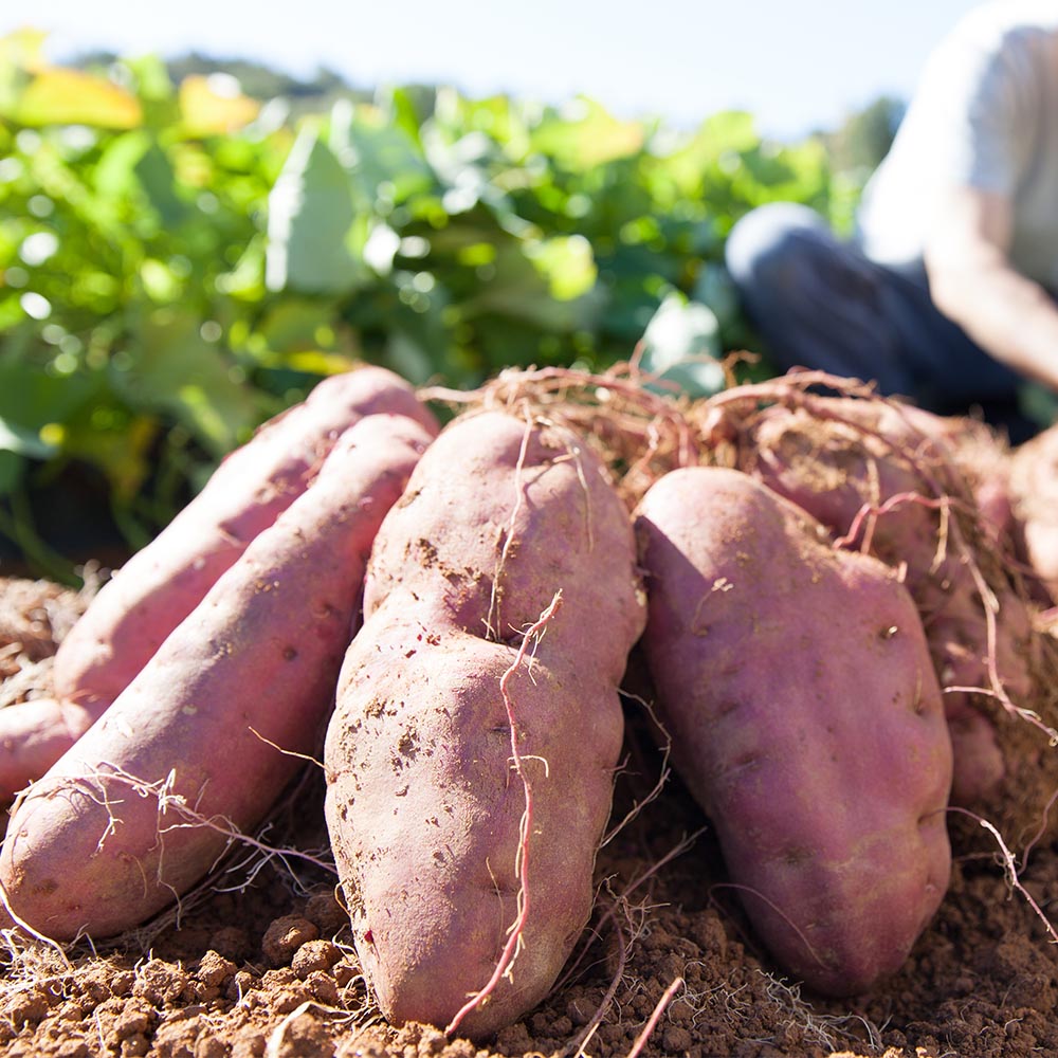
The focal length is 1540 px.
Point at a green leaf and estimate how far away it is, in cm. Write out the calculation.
Pixel: (312, 223)
Opposite edges: (308, 126), (314, 293)
Size in the image = √((314 - 308)² + (293 - 126)²) = 167 px
Actual size ≈ 12.4 cm
Distance = focal length · actual size / size in the image = 1540 · 12.4 / 167 = 114.3 cm
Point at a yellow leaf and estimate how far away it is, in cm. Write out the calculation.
Pixel: (76, 102)
Opposite edges: (21, 95), (140, 108)
Size in the image = √((140 - 21)² + (108 - 95)²) = 120 px
Actual size ≈ 9.7 cm
Distance = focal length · actual size / size in the image = 1540 · 9.7 / 120 = 124.5 cm
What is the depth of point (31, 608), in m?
0.886
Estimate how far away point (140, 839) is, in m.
0.719
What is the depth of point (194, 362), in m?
1.127
